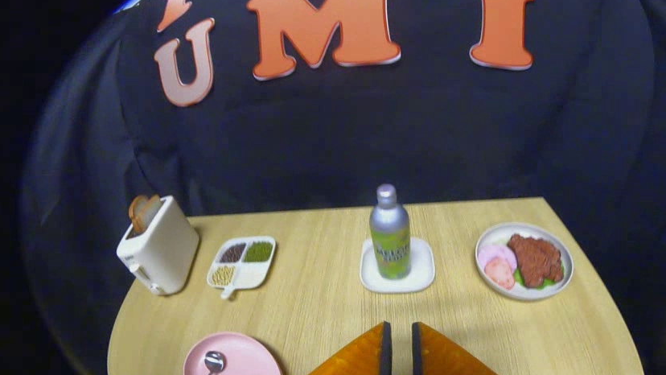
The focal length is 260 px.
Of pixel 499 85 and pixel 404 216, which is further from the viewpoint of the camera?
pixel 499 85

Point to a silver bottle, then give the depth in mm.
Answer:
[389, 233], 350 mm

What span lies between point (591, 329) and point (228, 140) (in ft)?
3.197

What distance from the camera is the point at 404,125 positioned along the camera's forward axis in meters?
0.571

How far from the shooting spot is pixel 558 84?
0.390 metres

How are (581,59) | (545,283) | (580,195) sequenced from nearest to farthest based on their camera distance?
(545,283), (581,59), (580,195)

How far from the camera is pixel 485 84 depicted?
1.497 feet

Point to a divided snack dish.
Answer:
(242, 259)

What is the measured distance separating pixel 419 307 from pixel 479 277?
0.400 ft

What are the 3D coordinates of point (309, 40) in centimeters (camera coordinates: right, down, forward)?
(-7.8, -37.3, 50.2)

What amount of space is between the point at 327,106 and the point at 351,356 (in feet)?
1.908

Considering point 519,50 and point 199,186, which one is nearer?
point 519,50

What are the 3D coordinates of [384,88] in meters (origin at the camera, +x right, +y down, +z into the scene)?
(0.096, -0.249, 0.529)

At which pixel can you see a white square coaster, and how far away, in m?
[398, 285], 0.402 m

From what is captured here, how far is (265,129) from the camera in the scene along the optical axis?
2.233 ft

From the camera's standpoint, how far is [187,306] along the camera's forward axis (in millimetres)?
456

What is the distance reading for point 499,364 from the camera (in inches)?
8.75

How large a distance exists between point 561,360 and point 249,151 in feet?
2.893

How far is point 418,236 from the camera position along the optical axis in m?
0.498

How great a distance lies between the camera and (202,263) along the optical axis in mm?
574

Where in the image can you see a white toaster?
(158, 246)
